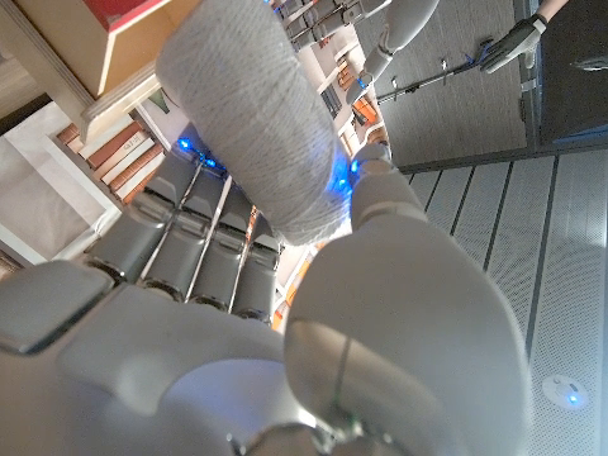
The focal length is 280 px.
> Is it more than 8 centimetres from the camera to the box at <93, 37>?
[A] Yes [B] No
A
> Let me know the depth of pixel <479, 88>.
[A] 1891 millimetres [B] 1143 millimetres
A
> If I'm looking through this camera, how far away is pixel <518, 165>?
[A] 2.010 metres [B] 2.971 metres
A
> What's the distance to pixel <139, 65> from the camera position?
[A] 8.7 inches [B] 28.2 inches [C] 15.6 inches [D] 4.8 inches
A
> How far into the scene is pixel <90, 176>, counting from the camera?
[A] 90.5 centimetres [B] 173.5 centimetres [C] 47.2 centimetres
C
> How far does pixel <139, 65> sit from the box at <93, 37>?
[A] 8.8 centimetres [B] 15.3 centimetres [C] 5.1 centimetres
A
